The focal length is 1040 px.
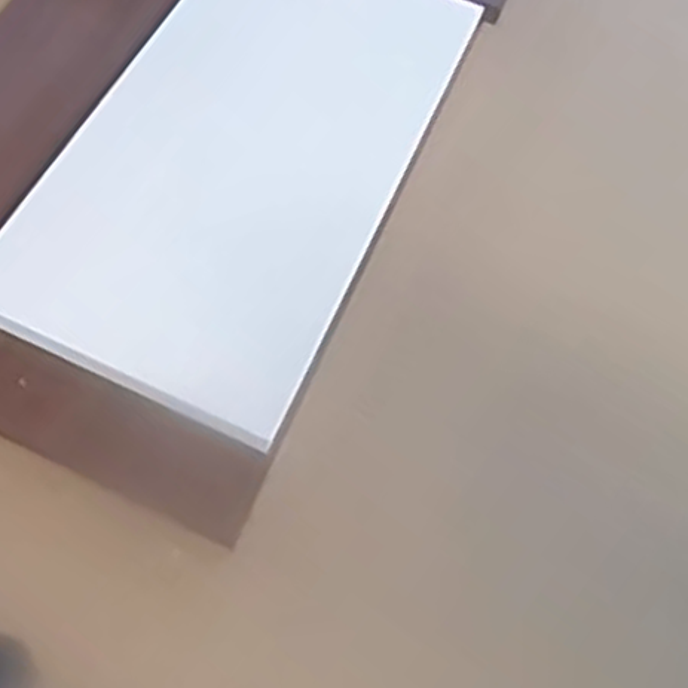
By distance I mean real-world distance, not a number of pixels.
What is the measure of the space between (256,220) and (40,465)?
0.227m

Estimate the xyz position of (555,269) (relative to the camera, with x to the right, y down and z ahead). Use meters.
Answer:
(0.152, -0.055, 0.780)

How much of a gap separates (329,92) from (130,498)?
0.356 metres

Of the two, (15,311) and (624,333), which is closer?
(15,311)

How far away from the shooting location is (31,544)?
0.588 meters

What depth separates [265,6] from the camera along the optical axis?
816 millimetres

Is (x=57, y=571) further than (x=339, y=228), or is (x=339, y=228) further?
(x=339, y=228)

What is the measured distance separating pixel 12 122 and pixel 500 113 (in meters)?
0.368

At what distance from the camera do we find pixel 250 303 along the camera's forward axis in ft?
2.228

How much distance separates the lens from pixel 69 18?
30.88 inches

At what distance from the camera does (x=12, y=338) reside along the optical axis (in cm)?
62.8

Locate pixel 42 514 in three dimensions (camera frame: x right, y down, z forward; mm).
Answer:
(-175, 99, 593)

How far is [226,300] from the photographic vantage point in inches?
26.65

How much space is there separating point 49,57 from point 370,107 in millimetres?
247

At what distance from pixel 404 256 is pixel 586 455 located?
188mm

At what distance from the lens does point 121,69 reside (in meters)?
0.756

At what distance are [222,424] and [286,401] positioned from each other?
43mm

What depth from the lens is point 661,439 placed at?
74.9 cm

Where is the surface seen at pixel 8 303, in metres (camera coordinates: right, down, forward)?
(-0.212, -0.025, 0.635)

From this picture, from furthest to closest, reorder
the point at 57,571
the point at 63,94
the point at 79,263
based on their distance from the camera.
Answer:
the point at 63,94 → the point at 79,263 → the point at 57,571

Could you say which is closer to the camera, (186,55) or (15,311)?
(15,311)

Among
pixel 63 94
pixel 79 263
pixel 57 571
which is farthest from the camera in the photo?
pixel 63 94

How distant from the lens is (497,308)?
2.559ft
